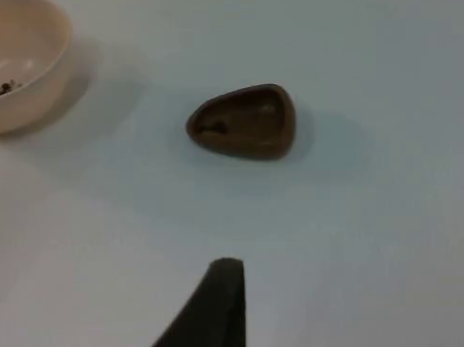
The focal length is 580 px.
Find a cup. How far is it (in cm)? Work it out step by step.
Pixel: (243, 120)
Opposite edges: (187, 122), (295, 122)
Apparent size = 295 - 187 = 108 px
Actual size ≈ 9.5 cm
Distance = focal length × actual size / apparent size = 580 × 9.5 / 108 = 51.0 cm
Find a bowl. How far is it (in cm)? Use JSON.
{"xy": [11, 60], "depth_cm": 57.6}
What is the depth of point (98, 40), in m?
0.612
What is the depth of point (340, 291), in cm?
41.1
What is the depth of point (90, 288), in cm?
42.3
